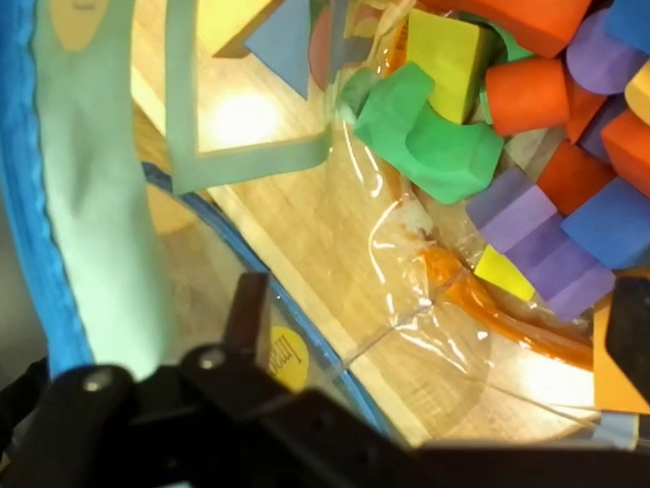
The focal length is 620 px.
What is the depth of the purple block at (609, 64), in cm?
27.6
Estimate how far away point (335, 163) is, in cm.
41.9
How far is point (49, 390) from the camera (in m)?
0.104
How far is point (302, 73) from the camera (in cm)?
26.0
